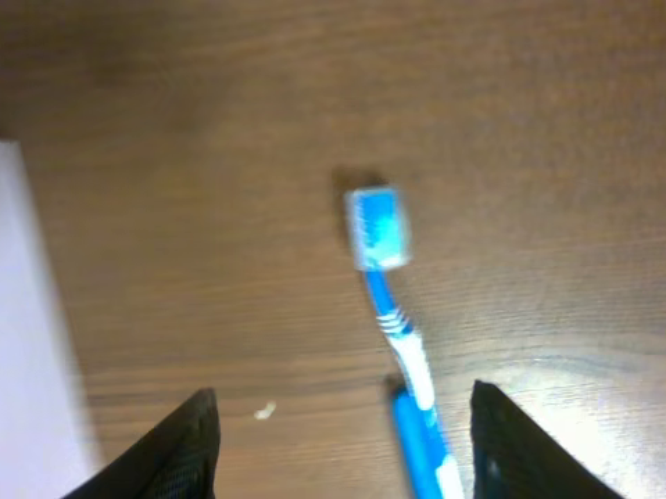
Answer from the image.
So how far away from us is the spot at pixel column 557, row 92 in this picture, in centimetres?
21 cm.
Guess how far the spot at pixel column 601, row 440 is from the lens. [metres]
0.23 m.
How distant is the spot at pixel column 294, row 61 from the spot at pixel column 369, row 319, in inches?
5 in.
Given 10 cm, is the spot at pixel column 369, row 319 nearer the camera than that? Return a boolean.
False
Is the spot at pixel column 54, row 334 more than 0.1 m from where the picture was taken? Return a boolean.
True
